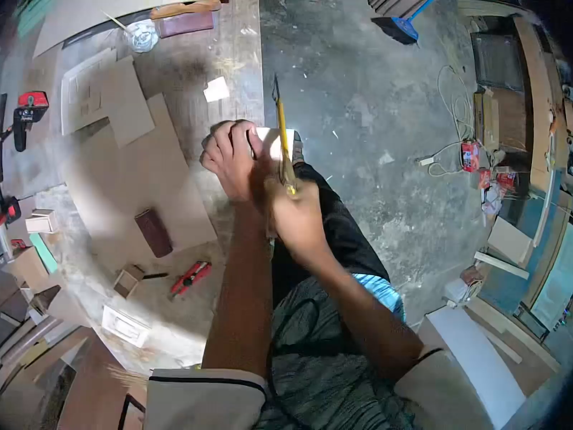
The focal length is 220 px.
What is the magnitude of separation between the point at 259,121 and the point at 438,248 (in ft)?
6.458

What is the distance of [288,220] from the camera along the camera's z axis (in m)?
0.258

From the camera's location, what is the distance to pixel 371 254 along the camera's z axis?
0.586 m

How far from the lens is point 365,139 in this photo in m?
1.220

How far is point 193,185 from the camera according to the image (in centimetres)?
39.2

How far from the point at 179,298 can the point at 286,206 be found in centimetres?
40.0

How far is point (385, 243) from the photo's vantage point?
148.6cm

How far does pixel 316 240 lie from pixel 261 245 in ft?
0.335

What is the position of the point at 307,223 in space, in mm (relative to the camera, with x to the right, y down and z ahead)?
(25, 10, 260)

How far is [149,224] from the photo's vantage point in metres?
0.379

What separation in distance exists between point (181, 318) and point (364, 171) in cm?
123.8

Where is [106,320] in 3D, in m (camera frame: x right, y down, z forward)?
(-0.584, 0.345, 0.475)

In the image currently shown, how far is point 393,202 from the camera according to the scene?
1.408 meters

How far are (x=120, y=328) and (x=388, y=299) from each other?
31.60 inches

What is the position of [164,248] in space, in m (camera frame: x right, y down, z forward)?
(-0.251, 0.069, 0.401)

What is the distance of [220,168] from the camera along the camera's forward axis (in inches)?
14.09

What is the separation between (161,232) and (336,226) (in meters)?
0.480

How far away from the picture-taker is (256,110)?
36.1 centimetres
